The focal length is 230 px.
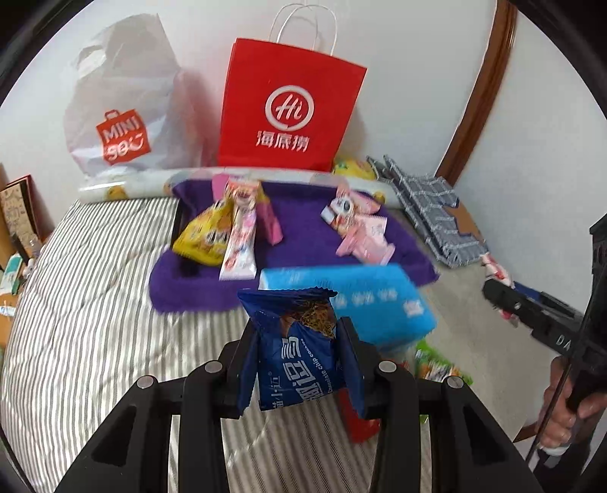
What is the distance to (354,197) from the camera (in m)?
0.361

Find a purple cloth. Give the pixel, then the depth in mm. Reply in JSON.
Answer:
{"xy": [296, 224], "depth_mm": 343}

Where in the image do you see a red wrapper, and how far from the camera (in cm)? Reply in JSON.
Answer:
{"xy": [360, 425], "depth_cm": 15.4}

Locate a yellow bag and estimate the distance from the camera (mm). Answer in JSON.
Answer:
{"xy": [205, 235], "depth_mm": 223}

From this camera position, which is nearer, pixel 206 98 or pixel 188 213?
pixel 188 213

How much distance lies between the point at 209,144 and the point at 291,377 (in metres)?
0.493

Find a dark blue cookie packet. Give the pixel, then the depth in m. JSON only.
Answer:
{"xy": [294, 341], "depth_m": 0.102}

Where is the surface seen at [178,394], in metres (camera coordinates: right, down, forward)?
(-0.043, 0.047, 0.065)

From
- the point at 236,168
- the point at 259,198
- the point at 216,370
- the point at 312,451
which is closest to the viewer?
the point at 216,370

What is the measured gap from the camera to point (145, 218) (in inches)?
11.21

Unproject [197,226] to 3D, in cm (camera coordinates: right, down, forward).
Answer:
(-10.6, -3.8, 22.5)

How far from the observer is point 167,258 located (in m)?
0.196

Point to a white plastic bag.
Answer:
(121,106)

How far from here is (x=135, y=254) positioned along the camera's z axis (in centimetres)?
23.6

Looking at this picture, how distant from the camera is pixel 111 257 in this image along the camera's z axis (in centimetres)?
22.2

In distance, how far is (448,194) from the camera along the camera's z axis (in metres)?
0.538

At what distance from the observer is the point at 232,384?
6.9 cm

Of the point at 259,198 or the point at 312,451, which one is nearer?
the point at 312,451

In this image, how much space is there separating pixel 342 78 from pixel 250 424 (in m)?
0.480

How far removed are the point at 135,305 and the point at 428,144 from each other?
0.789m

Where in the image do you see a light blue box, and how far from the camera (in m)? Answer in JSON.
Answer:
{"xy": [364, 296], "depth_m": 0.192}

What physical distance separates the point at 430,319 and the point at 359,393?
0.167 meters

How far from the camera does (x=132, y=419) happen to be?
47 mm
